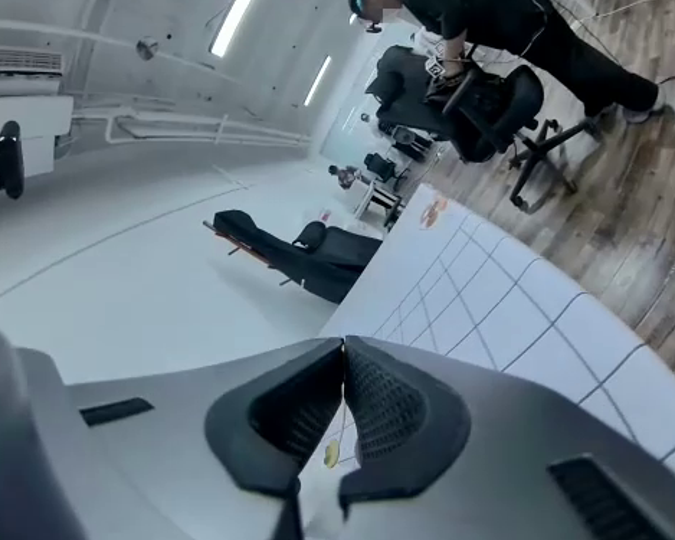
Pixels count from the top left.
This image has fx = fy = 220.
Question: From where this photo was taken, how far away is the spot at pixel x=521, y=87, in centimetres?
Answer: approx. 57.1 cm

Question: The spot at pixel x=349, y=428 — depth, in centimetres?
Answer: approx. 38.6 cm

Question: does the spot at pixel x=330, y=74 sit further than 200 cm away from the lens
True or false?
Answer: true

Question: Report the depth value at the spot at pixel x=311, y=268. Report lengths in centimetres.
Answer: approx. 125.3 cm

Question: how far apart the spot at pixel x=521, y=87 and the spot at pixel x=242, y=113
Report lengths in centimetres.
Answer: approx. 453.4 cm

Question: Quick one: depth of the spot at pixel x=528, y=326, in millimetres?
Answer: approx. 164 mm

